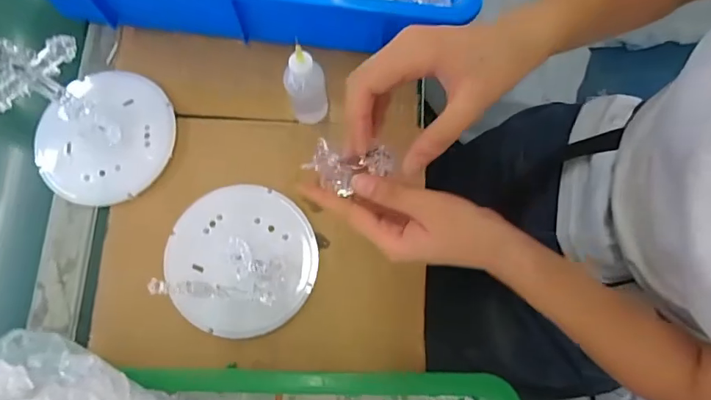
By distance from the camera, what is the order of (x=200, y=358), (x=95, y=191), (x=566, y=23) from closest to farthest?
(x=566, y=23), (x=200, y=358), (x=95, y=191)

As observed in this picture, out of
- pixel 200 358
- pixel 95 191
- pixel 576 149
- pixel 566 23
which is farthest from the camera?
pixel 576 149

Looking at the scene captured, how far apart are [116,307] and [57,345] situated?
0.106 metres

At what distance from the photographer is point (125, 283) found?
40.6 cm

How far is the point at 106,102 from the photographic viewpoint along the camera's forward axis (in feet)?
1.469

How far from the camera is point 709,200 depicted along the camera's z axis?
287mm

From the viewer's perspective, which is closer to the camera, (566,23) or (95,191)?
(566,23)

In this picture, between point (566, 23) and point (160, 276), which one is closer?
point (566, 23)

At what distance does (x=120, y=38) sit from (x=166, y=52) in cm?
5.0

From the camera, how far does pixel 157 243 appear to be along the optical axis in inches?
16.57

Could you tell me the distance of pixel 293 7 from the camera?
0.396 m

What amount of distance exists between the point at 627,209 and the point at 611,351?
5.37 inches

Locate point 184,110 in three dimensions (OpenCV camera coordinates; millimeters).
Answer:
(-163, -85, 454)

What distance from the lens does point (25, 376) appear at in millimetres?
259

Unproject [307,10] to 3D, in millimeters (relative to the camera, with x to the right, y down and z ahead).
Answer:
(-40, -158, 400)

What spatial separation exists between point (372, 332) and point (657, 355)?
211mm

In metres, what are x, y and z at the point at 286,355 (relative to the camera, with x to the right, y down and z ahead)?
(-0.058, 0.129, 0.395)

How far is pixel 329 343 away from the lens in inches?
15.73

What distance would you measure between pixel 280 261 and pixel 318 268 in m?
0.033

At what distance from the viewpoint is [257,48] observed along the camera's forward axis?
1.539 feet

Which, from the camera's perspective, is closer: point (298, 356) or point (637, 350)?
point (637, 350)

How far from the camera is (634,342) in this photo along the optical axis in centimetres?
33.7

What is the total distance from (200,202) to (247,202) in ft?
0.138
